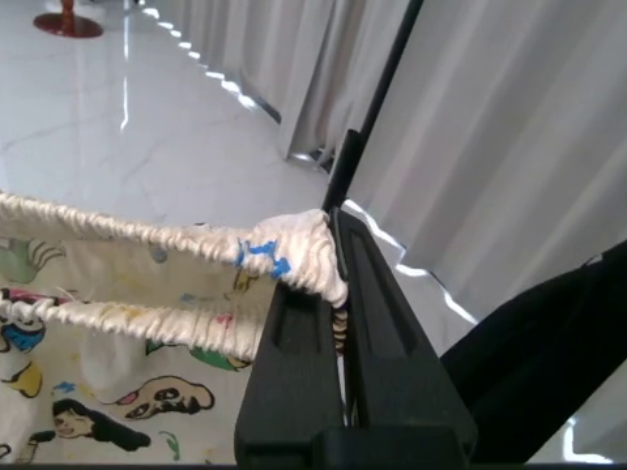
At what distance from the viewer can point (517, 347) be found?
450mm

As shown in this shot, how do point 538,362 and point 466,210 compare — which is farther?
point 466,210

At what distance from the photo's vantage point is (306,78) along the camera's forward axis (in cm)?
190.2

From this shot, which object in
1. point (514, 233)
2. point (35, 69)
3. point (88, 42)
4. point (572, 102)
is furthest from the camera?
point (88, 42)

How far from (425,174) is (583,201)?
0.54m

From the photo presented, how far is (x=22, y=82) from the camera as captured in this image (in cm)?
198.8

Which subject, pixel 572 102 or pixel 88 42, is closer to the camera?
pixel 572 102

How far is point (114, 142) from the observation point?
182.5cm

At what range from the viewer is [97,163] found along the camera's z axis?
168.8cm

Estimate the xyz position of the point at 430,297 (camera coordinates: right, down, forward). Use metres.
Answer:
(0.444, 0.237, 1.635)

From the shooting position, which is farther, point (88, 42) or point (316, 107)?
point (88, 42)

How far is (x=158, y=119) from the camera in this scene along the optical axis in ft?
6.79

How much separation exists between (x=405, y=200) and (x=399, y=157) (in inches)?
6.77

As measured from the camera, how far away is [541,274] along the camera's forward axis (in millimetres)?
1326

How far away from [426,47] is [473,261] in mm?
763

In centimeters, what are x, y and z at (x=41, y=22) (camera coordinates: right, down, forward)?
(-171.0, -133.5, 252.2)

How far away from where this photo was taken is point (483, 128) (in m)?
1.38

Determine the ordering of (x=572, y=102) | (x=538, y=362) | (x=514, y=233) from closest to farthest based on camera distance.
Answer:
1. (x=538, y=362)
2. (x=572, y=102)
3. (x=514, y=233)

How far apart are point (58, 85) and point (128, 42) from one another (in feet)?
2.54

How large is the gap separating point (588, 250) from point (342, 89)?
1.15 metres

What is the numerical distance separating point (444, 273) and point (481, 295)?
0.16 meters

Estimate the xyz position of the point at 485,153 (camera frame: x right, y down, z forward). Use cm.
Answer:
(55.8, -26.7, 139.8)

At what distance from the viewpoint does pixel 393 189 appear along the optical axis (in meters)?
1.73
